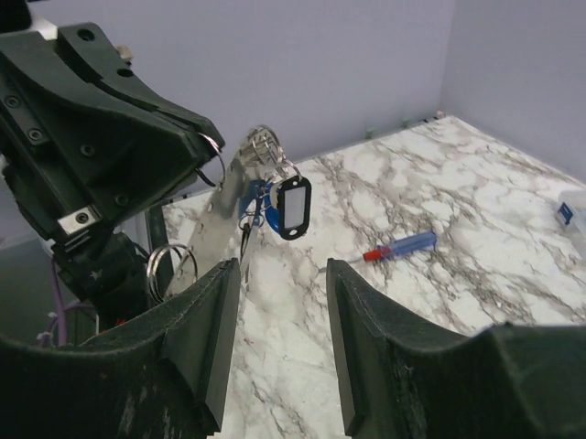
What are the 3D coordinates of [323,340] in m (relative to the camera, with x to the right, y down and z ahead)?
(0.036, 0.153, 0.461)

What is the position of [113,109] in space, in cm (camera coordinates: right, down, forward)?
(-7.9, -4.9, 15.3)

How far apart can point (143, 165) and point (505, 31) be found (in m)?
0.78

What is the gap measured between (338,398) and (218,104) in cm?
55.9

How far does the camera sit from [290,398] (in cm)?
41.2

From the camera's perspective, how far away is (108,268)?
0.44 m

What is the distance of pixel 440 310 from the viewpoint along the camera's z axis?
1.556 ft

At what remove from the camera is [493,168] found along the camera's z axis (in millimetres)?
691

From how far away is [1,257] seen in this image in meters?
0.65

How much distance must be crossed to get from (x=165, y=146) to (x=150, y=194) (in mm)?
31

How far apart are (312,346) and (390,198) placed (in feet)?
1.06

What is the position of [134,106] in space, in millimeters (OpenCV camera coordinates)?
(-70, -50, 155)

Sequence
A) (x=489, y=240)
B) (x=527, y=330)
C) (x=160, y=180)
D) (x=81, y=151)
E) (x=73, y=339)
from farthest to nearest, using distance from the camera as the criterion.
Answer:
(x=489, y=240) → (x=73, y=339) → (x=81, y=151) → (x=160, y=180) → (x=527, y=330)

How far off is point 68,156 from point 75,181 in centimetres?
1.4

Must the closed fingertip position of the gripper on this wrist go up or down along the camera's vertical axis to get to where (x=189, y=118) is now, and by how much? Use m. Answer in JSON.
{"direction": "up", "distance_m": 0.062}

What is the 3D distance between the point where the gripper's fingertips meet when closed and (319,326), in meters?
0.35

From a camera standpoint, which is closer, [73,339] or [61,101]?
[61,101]

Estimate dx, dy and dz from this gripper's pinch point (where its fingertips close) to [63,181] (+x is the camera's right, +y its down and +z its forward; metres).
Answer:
(-0.118, -0.041, 0.040)

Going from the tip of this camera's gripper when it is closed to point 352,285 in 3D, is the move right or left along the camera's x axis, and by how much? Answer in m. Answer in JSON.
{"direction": "right", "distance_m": 0.023}

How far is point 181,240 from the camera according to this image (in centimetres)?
64.0

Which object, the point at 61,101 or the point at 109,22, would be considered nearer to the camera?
the point at 61,101

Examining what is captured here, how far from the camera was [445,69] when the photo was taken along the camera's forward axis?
0.85 meters

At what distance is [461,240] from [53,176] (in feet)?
1.78

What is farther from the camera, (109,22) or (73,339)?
(109,22)

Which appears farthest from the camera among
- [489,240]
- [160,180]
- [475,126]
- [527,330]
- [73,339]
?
[475,126]

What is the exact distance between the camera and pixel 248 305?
20.32 inches

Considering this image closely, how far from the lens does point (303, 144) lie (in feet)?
2.72
